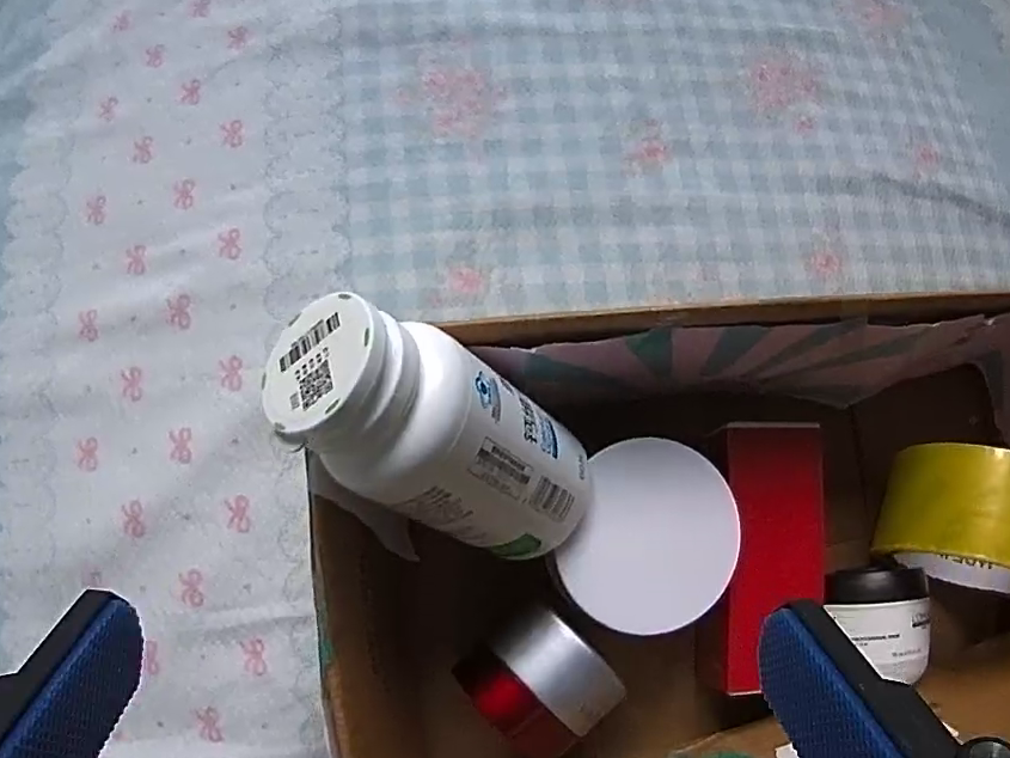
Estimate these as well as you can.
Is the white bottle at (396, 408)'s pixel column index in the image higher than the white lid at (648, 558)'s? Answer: no
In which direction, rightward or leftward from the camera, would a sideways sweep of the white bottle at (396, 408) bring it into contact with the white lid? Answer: rightward
